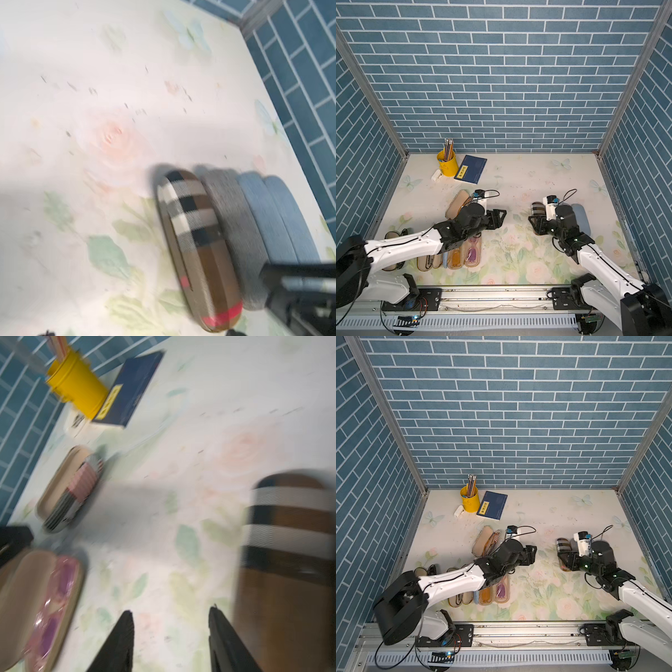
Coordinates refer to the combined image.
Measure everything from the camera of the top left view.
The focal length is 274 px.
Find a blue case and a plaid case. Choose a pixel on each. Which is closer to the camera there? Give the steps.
Blue case: pixel (273, 216), depth ≈ 36.2 cm
Plaid case: pixel (197, 246), depth ≈ 26.7 cm
Depths: 26.7 < 36.2
Closer: plaid case
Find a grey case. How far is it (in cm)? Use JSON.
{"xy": [231, 225], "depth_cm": 31.0}
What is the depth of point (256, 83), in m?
0.591
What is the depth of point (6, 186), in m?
0.226
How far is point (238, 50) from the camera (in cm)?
60.2
